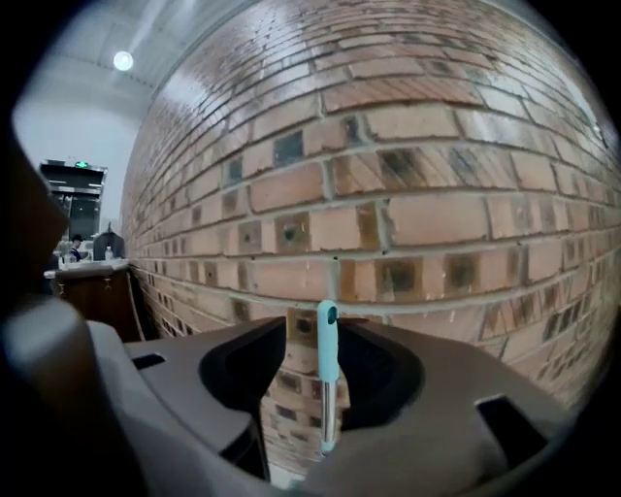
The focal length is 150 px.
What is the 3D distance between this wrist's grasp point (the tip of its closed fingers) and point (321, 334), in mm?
64

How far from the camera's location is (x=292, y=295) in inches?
7.08

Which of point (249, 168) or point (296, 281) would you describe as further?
point (249, 168)

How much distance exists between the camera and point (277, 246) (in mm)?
186

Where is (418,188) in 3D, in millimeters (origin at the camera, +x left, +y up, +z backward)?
(-111, 60, -125)

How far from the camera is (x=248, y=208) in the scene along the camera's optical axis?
20.2 cm

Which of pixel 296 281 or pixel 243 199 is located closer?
pixel 296 281

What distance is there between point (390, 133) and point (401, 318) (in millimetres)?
208

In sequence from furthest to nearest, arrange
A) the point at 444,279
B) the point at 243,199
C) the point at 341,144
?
the point at 243,199 → the point at 341,144 → the point at 444,279

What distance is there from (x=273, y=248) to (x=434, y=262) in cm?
18.7

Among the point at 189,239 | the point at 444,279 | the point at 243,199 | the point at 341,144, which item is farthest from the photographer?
the point at 189,239

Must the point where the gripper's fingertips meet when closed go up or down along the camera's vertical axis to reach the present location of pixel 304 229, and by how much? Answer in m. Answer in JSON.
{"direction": "up", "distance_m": 0.074}

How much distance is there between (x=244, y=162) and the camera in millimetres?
206

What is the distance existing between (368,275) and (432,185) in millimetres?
117

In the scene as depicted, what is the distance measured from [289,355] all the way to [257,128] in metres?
0.361

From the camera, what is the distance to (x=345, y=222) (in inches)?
6.08

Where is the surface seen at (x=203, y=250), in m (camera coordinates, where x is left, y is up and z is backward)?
(0.211, -0.008, -0.249)

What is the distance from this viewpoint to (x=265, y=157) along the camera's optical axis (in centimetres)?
19.0

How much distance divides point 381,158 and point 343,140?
5.1 centimetres

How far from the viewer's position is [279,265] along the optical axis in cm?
18.5

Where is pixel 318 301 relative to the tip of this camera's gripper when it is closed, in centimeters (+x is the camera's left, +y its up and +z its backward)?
(-1.6, -1.2, -6.1)

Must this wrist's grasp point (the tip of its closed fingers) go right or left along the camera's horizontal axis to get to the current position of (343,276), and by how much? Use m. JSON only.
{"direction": "right", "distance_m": 0.043}

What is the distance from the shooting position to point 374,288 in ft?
0.478

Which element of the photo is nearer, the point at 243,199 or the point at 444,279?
the point at 444,279

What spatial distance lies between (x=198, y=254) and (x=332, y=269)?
272 millimetres

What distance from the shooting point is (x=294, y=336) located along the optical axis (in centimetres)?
18.2

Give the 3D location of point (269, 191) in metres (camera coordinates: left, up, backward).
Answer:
(0.057, 0.075, -0.188)
